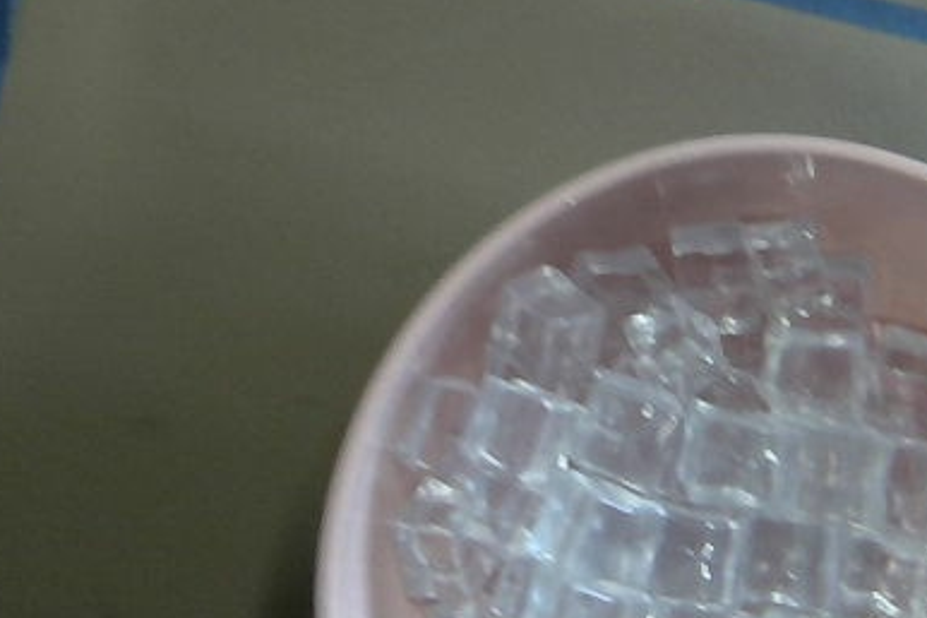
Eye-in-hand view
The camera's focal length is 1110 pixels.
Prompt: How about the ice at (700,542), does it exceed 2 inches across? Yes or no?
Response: No

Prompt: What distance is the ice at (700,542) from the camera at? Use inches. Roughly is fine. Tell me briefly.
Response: From the lens, the ice at (700,542) is about 11 inches away.

